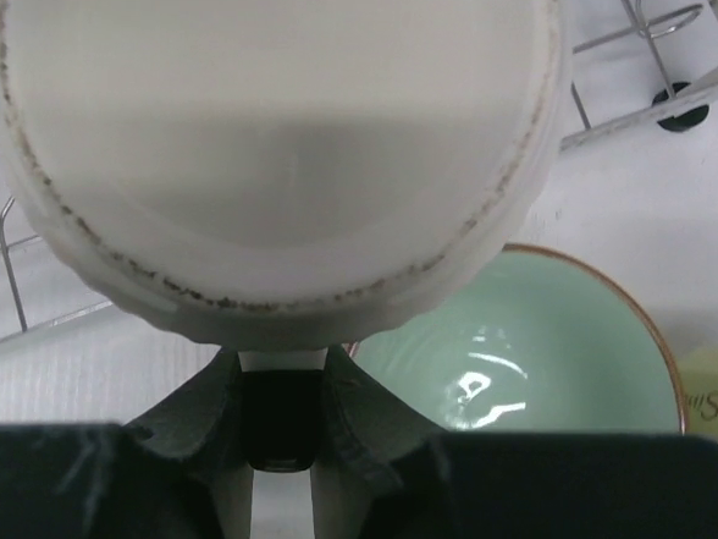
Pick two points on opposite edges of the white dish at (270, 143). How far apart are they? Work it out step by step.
True size ≈ 8.5 cm
Edges: (3, 161), (553, 161)
Size in pixels = 553 − 3 = 550 px
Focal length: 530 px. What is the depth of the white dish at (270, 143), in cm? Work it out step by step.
Depth = focal length × true size ÷ size in pixels = 530 × 8.5 ÷ 550 = 8.2 cm
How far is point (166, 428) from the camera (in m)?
0.075
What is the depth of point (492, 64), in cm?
8.0
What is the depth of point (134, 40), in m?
0.079
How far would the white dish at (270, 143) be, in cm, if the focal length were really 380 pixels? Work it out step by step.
Depth = focal length × true size ÷ size in pixels = 380 × 8.5 ÷ 550 = 5.9 cm
